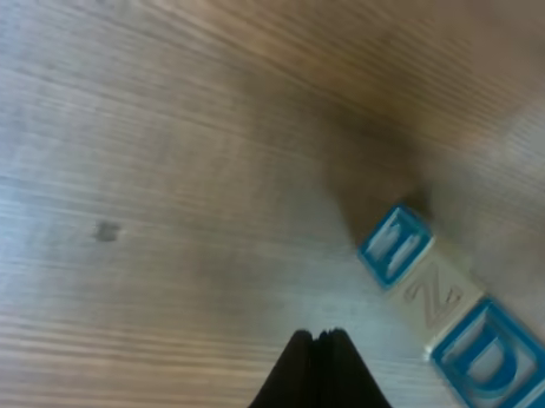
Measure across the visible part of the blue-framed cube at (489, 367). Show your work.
Real size ≈ 3.1 cm
Opposite edges: (461, 397), (526, 329)
Size in pixels = √((526 - 461)² + (397 - 329)²) = 94 px
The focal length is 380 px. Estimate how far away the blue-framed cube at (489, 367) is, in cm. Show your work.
Distance = focal length × real size / size in pixels = 380 × 3.1 / 94 = 12.5 cm
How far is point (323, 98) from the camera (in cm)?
13.9
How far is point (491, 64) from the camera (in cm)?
15.5
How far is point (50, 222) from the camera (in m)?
0.13
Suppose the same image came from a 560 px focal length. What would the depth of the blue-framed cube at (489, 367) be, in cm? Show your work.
Distance = focal length × real size / size in pixels = 560 × 3.1 / 94 = 18.5 cm
